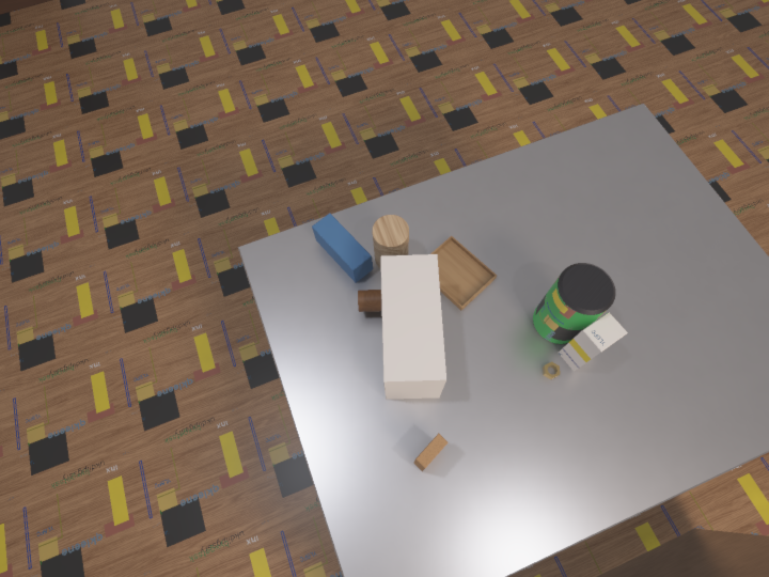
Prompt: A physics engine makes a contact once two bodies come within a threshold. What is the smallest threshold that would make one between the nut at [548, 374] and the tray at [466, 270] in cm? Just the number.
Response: 13

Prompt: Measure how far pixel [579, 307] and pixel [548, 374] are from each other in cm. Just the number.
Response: 12

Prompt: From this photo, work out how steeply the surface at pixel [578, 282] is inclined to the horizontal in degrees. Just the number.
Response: 0

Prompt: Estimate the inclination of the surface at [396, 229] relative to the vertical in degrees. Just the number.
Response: 90

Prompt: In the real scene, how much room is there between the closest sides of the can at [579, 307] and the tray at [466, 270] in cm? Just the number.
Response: 7

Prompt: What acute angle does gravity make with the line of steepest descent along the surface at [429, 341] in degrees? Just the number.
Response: 90

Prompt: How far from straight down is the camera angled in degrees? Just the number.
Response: 23

